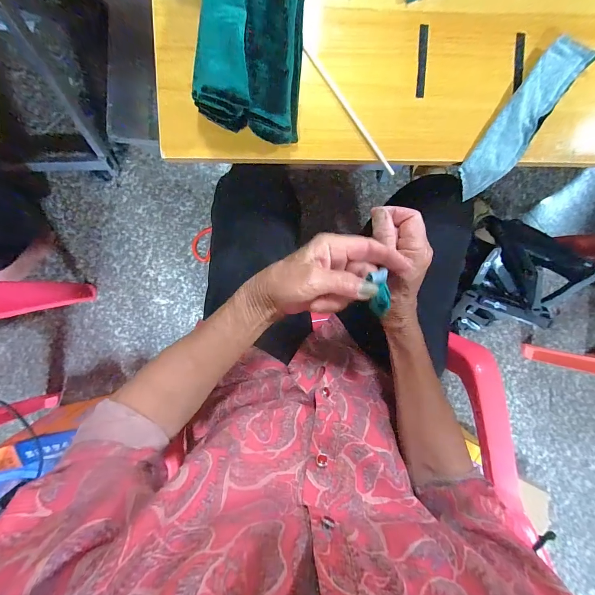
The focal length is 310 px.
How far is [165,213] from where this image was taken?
822mm

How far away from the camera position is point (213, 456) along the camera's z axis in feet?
0.809

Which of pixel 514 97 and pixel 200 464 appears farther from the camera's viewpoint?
pixel 514 97

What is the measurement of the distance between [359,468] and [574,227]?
1042 mm

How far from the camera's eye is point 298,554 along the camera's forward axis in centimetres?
19.5

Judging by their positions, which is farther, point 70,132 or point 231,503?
point 70,132

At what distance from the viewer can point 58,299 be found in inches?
28.71

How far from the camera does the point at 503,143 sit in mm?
349

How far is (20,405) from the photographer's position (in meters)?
0.759

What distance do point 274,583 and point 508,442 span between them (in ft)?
1.156

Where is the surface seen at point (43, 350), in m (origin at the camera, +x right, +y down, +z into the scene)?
(-0.675, 0.140, 0.813)

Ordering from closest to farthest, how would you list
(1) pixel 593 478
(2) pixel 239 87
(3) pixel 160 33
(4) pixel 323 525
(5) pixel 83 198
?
(4) pixel 323 525 → (2) pixel 239 87 → (3) pixel 160 33 → (5) pixel 83 198 → (1) pixel 593 478

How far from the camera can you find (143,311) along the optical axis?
0.833 meters

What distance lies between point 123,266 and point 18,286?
0.726 ft

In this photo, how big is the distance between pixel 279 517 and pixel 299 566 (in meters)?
0.041

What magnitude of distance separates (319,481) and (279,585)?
122mm

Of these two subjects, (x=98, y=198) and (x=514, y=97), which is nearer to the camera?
(x=514, y=97)

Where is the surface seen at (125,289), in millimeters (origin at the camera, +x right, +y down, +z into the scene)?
(-461, -23, 818)

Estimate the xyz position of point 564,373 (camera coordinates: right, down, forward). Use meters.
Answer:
(0.805, 0.229, 0.922)

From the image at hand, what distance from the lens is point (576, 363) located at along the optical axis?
76.4cm

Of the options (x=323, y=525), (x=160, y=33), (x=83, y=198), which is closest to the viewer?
(x=323, y=525)

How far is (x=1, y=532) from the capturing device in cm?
18.6

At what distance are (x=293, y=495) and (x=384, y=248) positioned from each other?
24.2cm
